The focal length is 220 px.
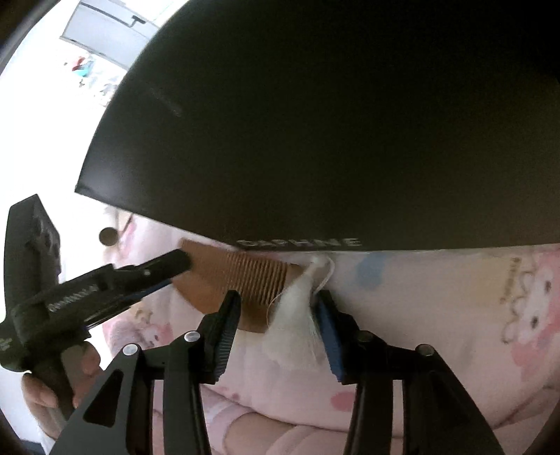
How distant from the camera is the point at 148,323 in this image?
0.18 metres

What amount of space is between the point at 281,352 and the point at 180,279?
10.4cm

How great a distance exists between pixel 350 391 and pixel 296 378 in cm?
3.2

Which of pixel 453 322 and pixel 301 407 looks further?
pixel 301 407

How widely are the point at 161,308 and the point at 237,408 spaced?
113 mm

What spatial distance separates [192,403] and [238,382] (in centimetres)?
9.5

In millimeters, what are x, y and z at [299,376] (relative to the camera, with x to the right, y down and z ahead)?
(13, 77, 105)

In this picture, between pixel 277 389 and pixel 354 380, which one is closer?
pixel 354 380

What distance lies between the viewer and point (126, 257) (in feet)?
0.75

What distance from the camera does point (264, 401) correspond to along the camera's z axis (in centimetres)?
11.4

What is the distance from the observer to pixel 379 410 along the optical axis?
0.04 m

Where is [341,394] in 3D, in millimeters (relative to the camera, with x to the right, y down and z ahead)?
(35, 84, 91)

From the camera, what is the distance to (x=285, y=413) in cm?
10.4

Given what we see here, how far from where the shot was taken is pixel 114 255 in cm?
25.9

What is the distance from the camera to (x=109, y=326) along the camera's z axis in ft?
0.67

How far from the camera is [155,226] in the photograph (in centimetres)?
19.7

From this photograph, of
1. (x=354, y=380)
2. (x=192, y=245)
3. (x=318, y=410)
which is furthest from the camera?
(x=192, y=245)
